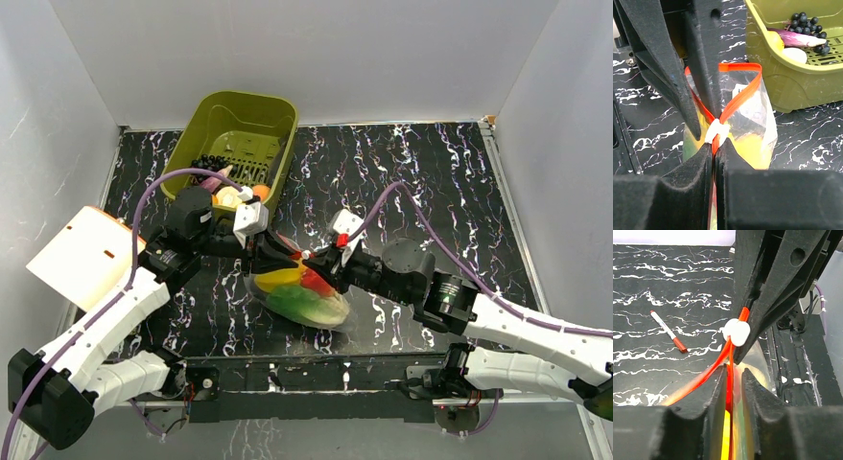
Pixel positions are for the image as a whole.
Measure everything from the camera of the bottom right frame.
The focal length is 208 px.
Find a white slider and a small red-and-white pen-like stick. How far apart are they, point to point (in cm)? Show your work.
White slider: at (737, 332), depth: about 13.3 cm
Small red-and-white pen-like stick: at (668, 332), depth: about 46.5 cm
Gap in the image plane: about 15.4 cm
Depth gap = 46.5 - 13.3 = 33.2 cm
Straight-line distance = sqrt(gap in the image plane^2 + depth gap^2) = sqrt(15.4^2 + 33.2^2) = 36.6 cm
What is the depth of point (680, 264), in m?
0.60
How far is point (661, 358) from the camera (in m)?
0.43
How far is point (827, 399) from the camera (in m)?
0.41
